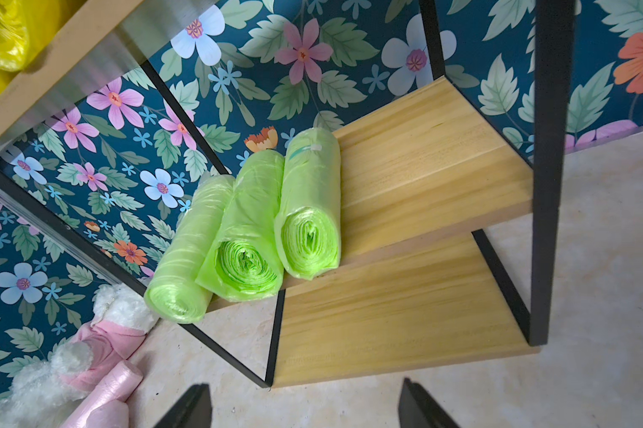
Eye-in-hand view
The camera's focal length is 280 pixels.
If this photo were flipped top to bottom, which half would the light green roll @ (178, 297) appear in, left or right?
left

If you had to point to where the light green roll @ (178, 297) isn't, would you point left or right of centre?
right

